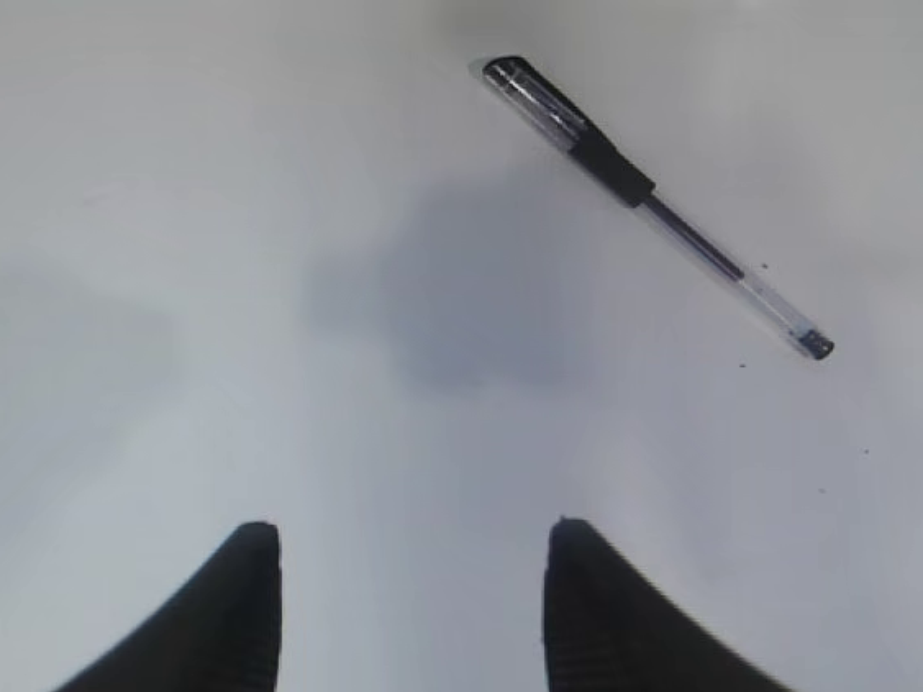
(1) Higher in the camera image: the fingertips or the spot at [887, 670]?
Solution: the fingertips
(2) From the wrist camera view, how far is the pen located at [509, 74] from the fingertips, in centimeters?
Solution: 19.7
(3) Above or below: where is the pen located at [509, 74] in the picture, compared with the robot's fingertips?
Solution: above
